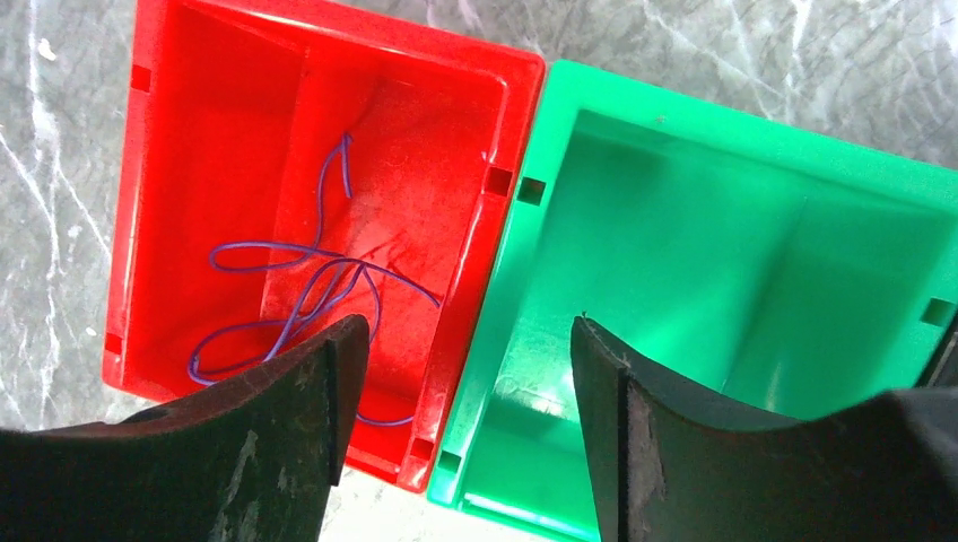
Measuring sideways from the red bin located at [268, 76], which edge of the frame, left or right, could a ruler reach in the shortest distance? Left.
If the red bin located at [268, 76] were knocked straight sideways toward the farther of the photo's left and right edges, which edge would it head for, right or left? Right.
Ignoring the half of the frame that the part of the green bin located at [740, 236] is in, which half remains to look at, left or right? Left.
